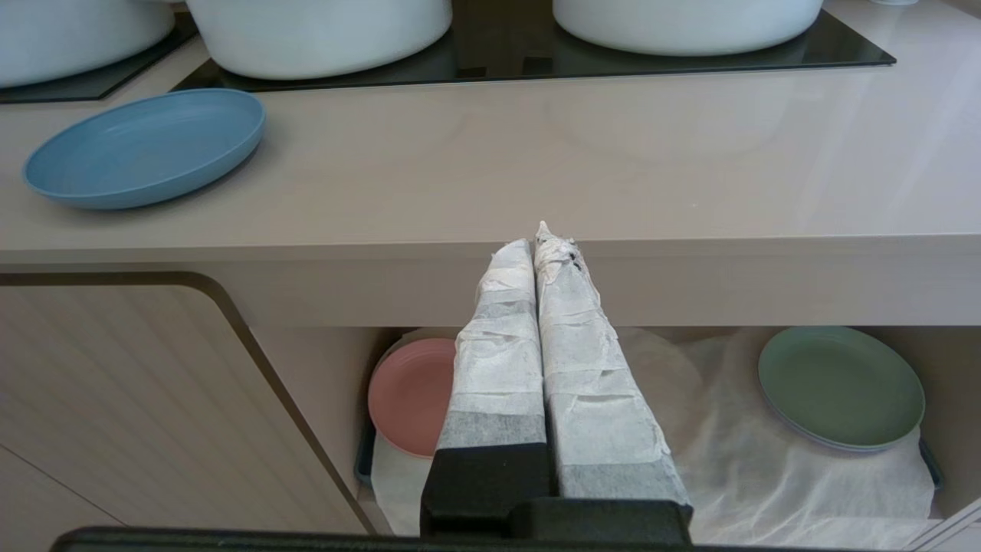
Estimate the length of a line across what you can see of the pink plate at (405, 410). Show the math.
Physical size ~ 17.3 cm
Endpoints: (397, 448), (421, 340)
Size in the image = sqrt((421 - 397)**2 + (448 - 340)**2) = 111 px
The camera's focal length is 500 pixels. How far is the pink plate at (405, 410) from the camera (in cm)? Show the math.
Distance from the camera = focal length * physical size / size in the image = 500 * 17.3 / 111 = 77.9 cm
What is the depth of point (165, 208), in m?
0.40
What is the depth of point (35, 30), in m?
0.59
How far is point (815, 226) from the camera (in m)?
0.34
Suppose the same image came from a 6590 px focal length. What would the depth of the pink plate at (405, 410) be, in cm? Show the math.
Distance from the camera = focal length * physical size / size in the image = 6590 * 17.3 / 111 = 1027.1 cm
